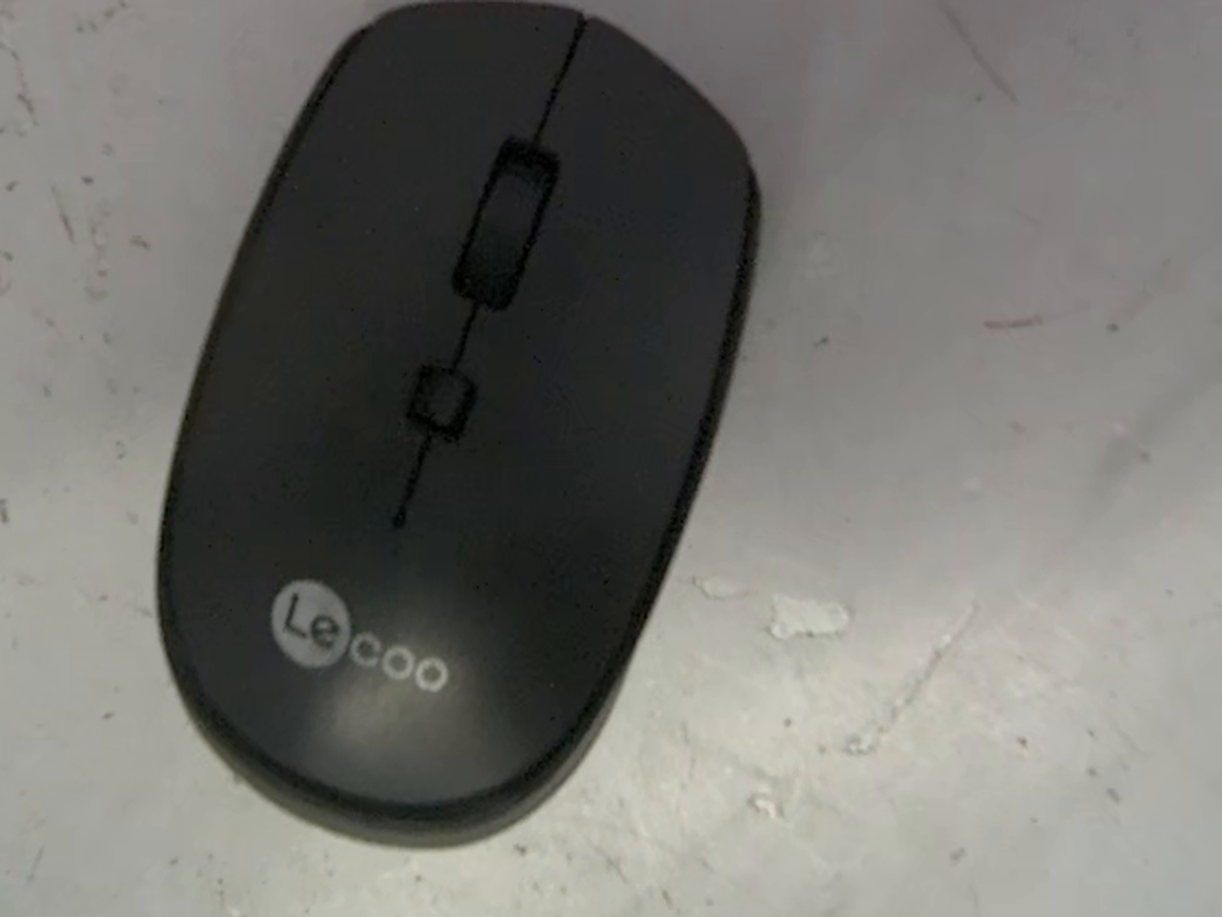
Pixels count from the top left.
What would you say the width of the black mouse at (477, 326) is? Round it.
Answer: around 6 centimetres
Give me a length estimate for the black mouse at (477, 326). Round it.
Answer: around 9 centimetres
